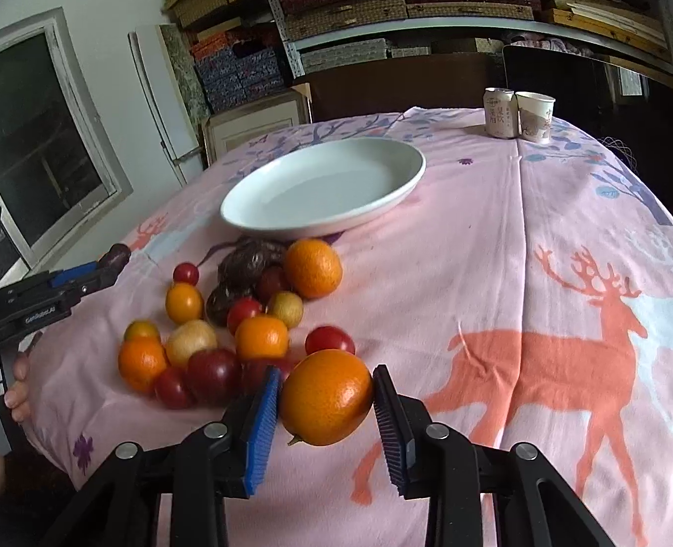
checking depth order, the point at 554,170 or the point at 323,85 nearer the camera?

The point at 554,170.

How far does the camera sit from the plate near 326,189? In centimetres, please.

38.9 cm.

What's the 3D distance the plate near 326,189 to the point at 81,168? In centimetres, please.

136.4 cm.

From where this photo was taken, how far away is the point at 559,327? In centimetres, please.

16.2 cm.

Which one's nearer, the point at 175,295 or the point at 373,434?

The point at 373,434.

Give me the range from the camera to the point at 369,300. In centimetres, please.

22.6 cm.

